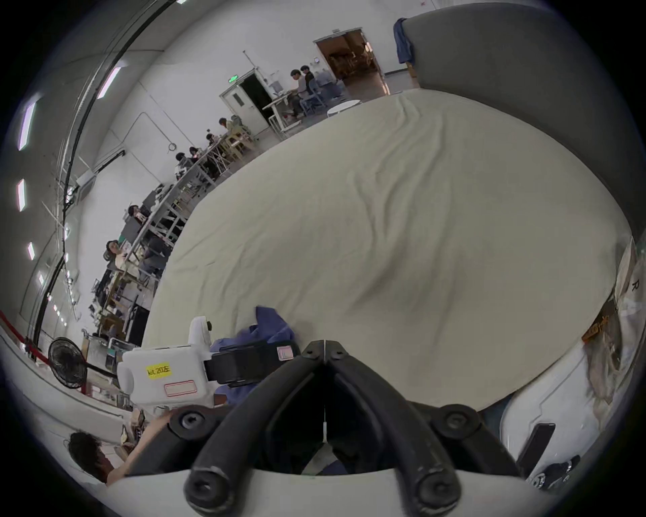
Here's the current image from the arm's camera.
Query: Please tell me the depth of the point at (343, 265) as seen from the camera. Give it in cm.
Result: 35.9 cm
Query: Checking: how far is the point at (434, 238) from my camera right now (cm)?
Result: 29.8 cm
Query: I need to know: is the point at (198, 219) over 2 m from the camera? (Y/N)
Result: N
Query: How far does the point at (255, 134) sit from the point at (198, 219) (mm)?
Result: 6304 mm
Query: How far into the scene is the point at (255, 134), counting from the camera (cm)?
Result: 557.7 cm
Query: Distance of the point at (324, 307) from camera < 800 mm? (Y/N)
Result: Y
